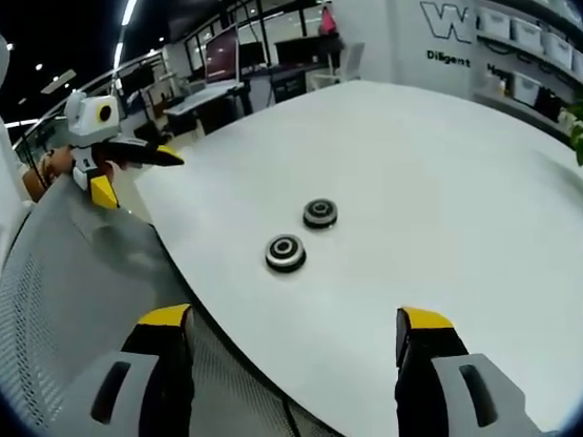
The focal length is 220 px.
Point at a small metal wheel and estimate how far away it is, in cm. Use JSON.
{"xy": [285, 252], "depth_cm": 22.8}
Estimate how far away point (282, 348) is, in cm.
16.5
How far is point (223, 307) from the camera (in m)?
0.204
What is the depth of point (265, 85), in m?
2.031
